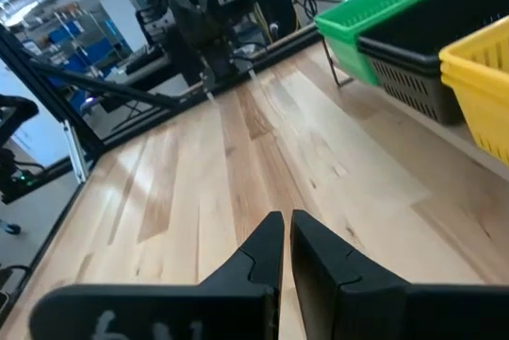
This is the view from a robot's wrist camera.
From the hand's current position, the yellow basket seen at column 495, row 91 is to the right.
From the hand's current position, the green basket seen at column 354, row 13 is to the right.
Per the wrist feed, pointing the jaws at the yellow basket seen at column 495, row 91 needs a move up.
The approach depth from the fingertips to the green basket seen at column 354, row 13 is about 32.4 centimetres.
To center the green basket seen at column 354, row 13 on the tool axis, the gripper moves 10.9 centimetres right and 10.5 centimetres up.
